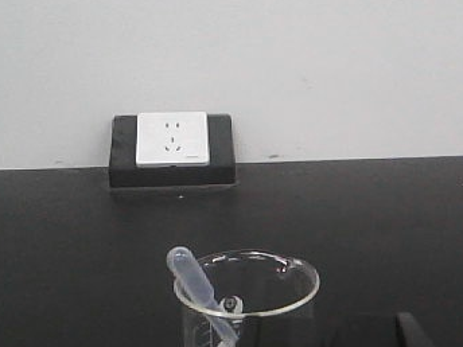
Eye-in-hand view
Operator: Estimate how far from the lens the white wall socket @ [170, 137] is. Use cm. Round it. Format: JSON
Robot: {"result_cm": 82}
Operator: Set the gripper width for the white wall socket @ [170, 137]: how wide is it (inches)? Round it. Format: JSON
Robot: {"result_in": 3}
